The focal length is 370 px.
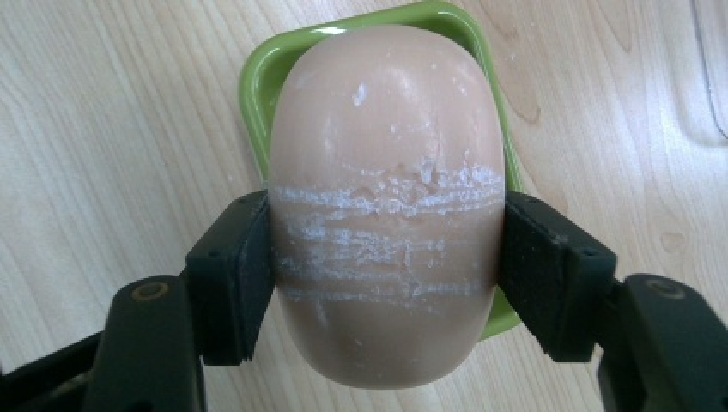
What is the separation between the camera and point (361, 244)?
7.5 centimetres

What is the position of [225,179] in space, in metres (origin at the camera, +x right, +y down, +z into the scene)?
(-0.058, -0.011, 0.157)

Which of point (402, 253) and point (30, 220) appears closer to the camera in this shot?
point (402, 253)

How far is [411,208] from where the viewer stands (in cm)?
7.3

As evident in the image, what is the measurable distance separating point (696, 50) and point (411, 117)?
0.221 m

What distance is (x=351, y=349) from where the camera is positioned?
8.1cm

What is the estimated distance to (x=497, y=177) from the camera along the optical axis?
80 mm

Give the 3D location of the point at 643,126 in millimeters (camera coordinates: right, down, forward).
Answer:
(146, -42, 194)

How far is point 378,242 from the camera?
0.244 ft

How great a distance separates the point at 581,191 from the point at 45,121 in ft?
0.788

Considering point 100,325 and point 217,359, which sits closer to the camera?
point 217,359

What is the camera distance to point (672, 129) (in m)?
0.197

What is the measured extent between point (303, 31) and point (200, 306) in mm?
98

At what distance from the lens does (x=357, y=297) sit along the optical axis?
7.7cm

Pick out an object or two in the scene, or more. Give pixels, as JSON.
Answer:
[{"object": "green dish", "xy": [284, 71]}]

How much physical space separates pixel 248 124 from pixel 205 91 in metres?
0.042

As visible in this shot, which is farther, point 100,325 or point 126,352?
point 100,325

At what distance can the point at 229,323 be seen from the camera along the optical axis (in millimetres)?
68
